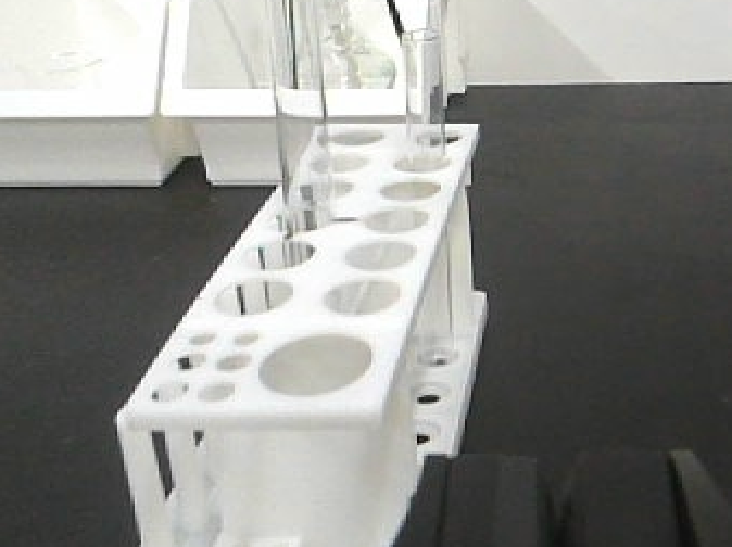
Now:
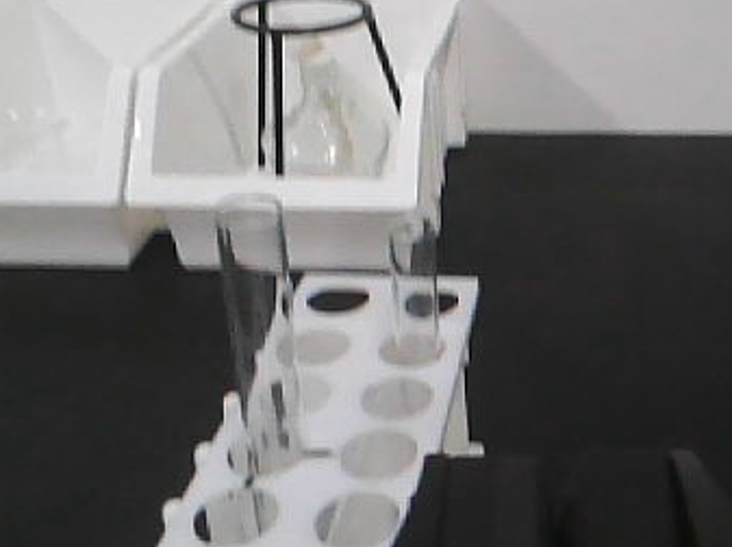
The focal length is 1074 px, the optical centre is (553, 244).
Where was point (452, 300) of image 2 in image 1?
[457, 138]
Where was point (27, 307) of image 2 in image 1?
[69, 210]
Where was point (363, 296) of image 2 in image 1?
[380, 136]
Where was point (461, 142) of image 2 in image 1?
[460, 89]
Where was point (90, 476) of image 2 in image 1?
[135, 321]
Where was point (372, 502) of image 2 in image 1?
[393, 246]
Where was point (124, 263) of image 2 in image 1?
[157, 181]
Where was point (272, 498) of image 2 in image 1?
[309, 245]
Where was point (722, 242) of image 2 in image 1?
[700, 156]
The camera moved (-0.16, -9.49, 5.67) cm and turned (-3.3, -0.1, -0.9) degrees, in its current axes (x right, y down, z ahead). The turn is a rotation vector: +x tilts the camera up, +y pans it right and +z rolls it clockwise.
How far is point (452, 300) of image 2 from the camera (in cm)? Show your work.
Match in image 1: (457, 138)
Lens distortion: small
Corrected for the turn = (457, 138) rotated by (3.3, 0.1, 0.9) degrees = (460, 74)
Disparity in y = 74 - 300 = -226 px
Pixels from centre = 74 - 244 = -170 px
Depth = (focal length × move down - pixels from centre × move ahead) / disparity = (1074 × (-9.49) - (-170) × 5.67) / (-226) = (-10192.26 - (-963.9)) / (-226) = -9228.36 / (-226) = 40.8 cm
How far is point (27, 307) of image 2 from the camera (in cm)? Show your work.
Match in image 1: (69, 210)
Lens distortion: small
Corrected for the turn = (69, 210) rotated by (3.3, 0.1, 0.9) degrees = (71, 140)
Disparity in y = 140 - 307 = -167 px
Pixels from centre = 140 - 244 = -104 px
Depth = (focal length × move down - pixels from centre × move ahead) / disparity = (1074 × (-9.49) - (-104) × 5.67) / (-167) = (-10192.26 - (-589.68)) / (-167) = -9602.58 / (-167) = 57.5 cm
